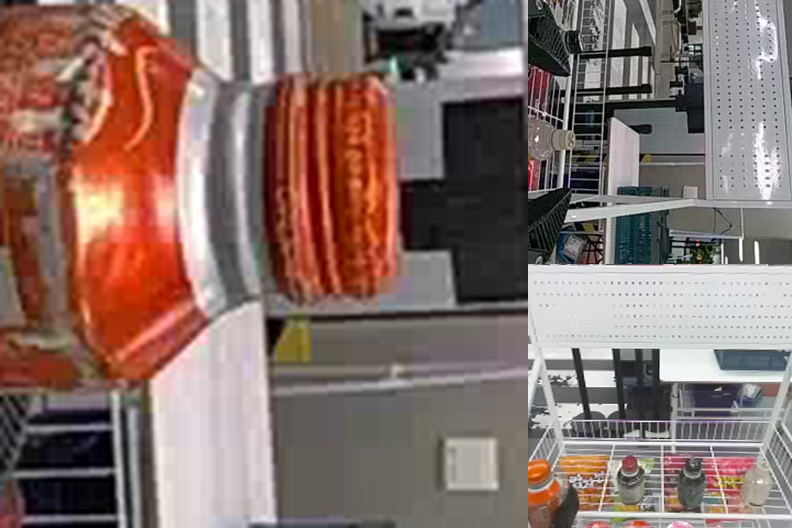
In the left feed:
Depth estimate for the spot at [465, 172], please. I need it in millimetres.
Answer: 1399 mm
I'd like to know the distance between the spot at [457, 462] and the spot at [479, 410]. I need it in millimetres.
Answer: 128 mm
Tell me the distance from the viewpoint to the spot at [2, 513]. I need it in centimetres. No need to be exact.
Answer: 36 cm
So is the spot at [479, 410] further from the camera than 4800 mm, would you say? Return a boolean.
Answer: False
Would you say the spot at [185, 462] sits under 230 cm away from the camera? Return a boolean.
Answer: True
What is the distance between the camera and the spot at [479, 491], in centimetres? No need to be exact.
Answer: 212 cm
